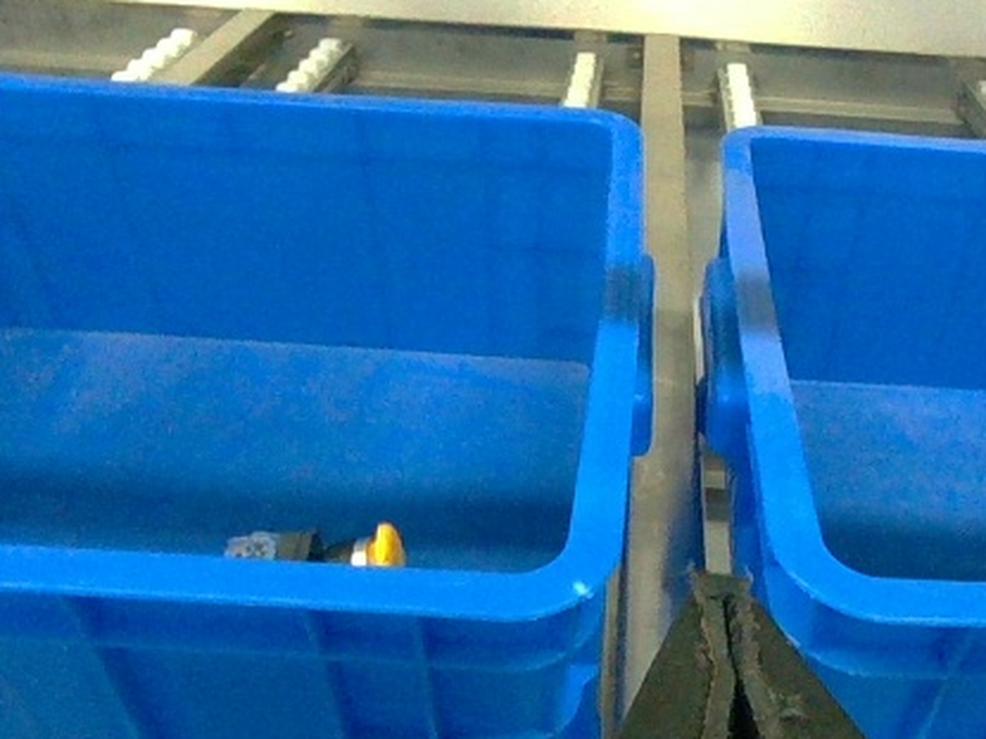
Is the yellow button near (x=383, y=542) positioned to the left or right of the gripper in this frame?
Left

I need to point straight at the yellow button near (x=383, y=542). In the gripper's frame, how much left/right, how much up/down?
Left by 12.0 cm, then down by 19.0 cm

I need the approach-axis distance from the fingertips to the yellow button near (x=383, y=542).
25.4 cm

